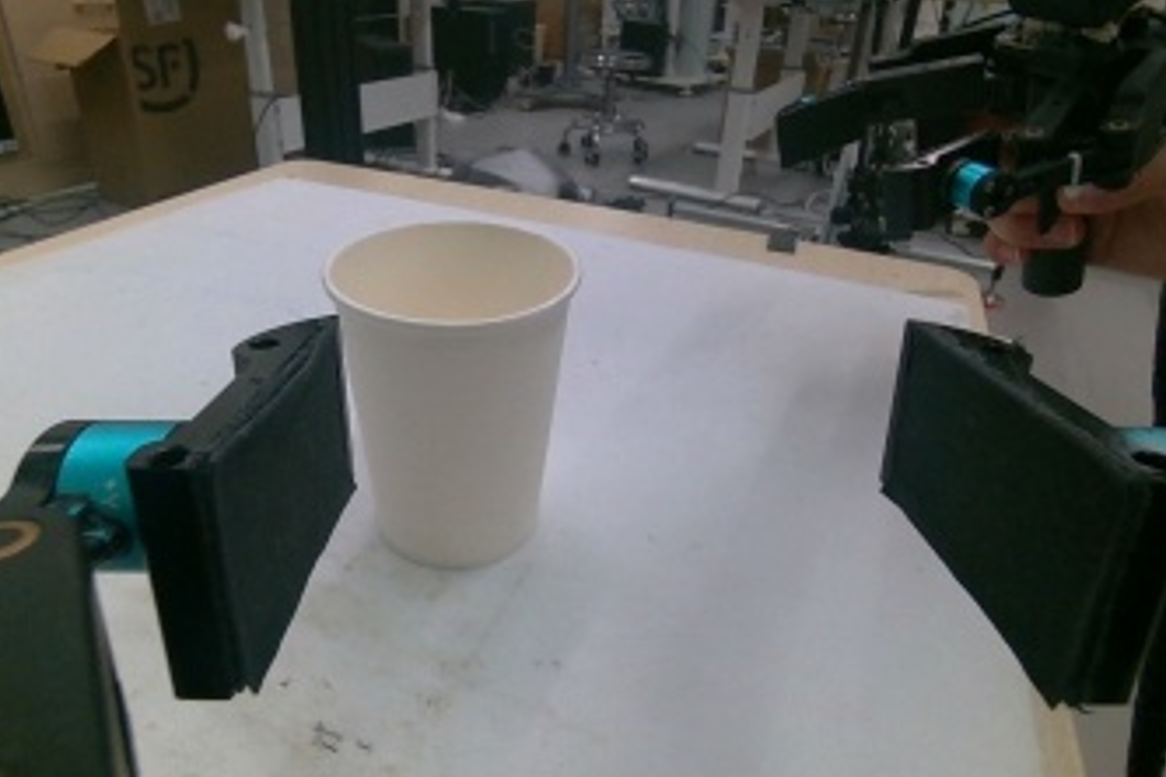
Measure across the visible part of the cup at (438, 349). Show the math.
Actual size ~ 10.7 cm
Opposite edges: (402, 553), (462, 222)
Size in pixels = sqrt((462 - 402)**2 + (553 - 222)**2) = 336 px
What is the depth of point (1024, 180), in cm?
23.9
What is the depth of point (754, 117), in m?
2.551
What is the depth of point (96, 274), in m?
0.418
